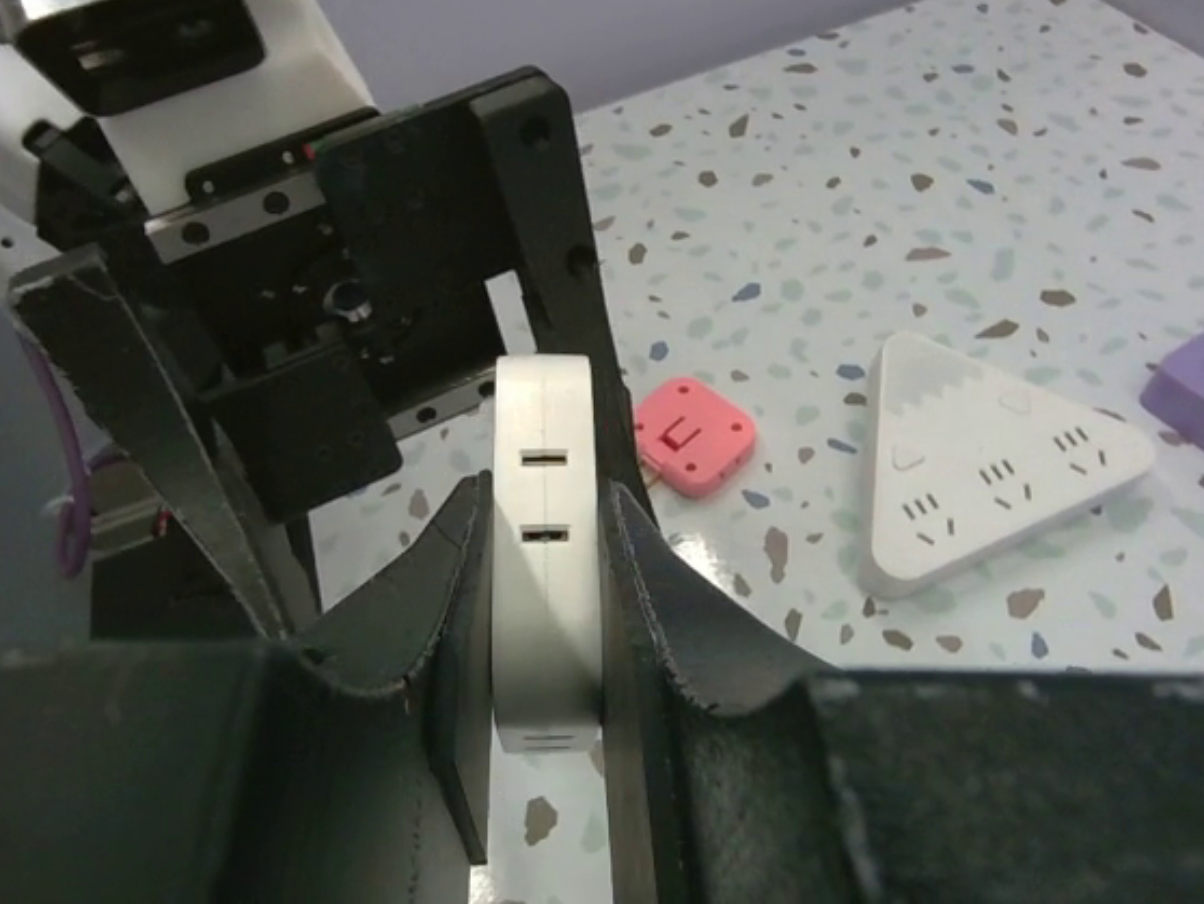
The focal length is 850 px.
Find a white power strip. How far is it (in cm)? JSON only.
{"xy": [546, 568], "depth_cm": 12.3}
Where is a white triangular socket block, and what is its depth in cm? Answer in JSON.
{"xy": [982, 460], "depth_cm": 40.2}
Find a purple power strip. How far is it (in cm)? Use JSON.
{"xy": [1189, 391], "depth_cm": 41.5}
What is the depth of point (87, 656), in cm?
3.5
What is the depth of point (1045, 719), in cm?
3.3
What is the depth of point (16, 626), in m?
0.47
